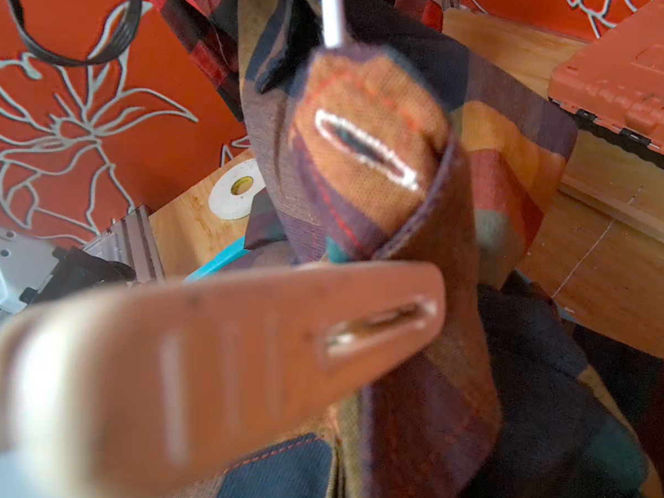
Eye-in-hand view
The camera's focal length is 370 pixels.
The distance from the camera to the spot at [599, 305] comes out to 32.0 centimeters.
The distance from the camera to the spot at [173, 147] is 72.9 centimeters.
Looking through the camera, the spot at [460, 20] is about 73.3 centimeters away.
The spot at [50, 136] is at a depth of 64.7 centimeters.
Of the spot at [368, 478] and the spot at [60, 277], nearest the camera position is the spot at [368, 478].
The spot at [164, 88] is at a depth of 67.5 centimeters.
